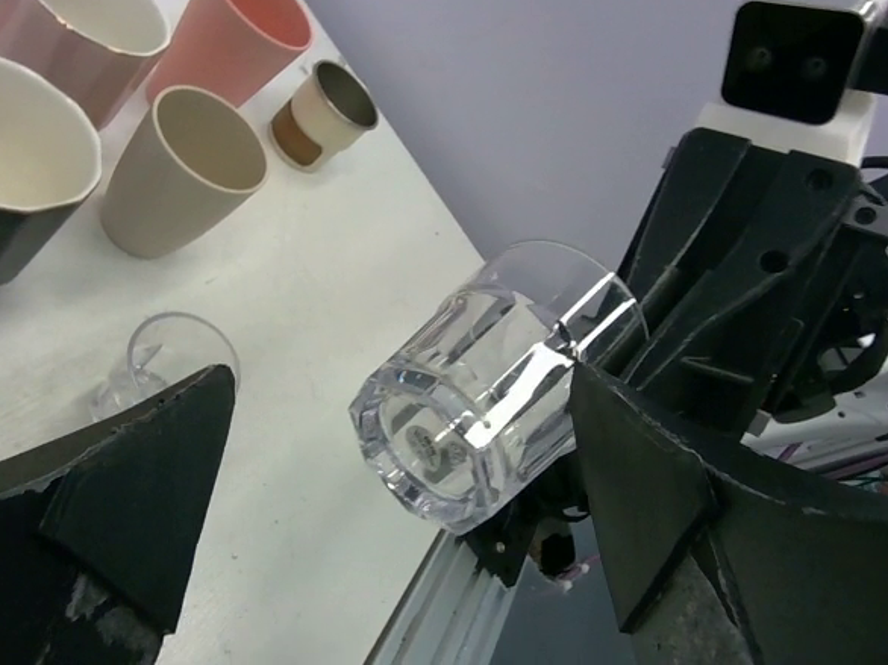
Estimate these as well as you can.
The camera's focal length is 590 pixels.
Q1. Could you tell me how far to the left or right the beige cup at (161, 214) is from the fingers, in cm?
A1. 15.5 to the left

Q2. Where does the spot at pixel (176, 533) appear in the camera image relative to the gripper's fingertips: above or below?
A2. below

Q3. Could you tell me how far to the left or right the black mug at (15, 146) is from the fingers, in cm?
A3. 18.4 to the left

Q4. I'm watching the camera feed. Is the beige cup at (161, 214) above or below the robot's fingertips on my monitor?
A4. above

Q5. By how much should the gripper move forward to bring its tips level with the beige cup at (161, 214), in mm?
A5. 205

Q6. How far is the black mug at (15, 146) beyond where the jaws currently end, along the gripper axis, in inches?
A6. 6.3

